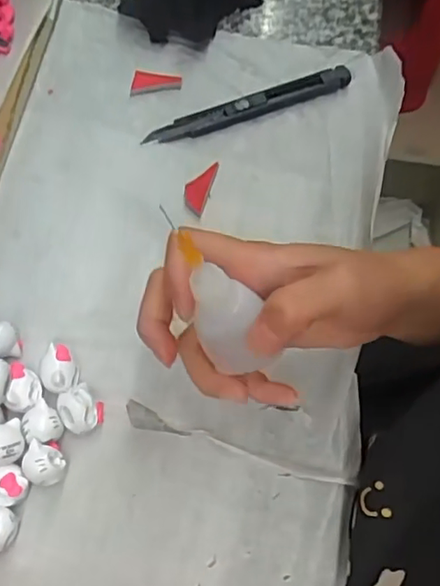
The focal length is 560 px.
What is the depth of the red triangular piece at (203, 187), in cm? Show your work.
Edges: (214, 162), (195, 218)
Physical size parallel to the image plane ≈ 3.7 cm
Size in the image = √((214 - 195)² + (218 - 162)²) = 59 px
Distance from the camera = focal length · physical size / size in the image = 560 · 3.7 / 59 = 35.1 cm
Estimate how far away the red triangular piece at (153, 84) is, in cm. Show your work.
Edges: (131, 81), (181, 87)
Physical size parallel to the image plane ≈ 3.4 cm
Size in the image = √((181 - 131)² + (87 - 81)²) = 50 px
Distance from the camera = focal length · physical size / size in the image = 560 · 3.4 / 50 = 38.1 cm
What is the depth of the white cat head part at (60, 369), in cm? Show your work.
Edges: (57, 343), (57, 395)
Physical size parallel to the image plane ≈ 2.9 cm
Size in the image = 395 - 343 = 52 px
Distance from the camera = focal length · physical size / size in the image = 560 · 2.9 / 52 = 31.2 cm
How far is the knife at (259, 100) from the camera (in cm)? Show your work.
Edges: (142, 143), (351, 75)
Physical size parallel to the image plane ≈ 14.6 cm
Size in the image = √((351 - 142)² + (143 - 75)²) = 220 px
Distance from the camera = focal length · physical size / size in the image = 560 · 14.6 / 220 = 37.2 cm
